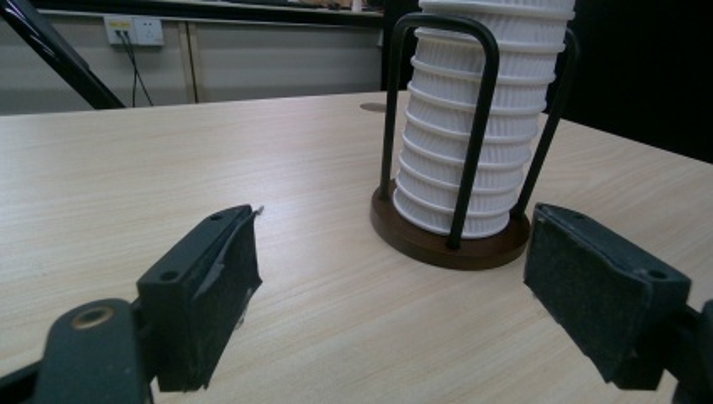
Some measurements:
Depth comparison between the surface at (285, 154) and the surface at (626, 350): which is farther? The surface at (285, 154)
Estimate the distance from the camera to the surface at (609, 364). About 2.7 inches
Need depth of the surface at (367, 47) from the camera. About 71.4 inches
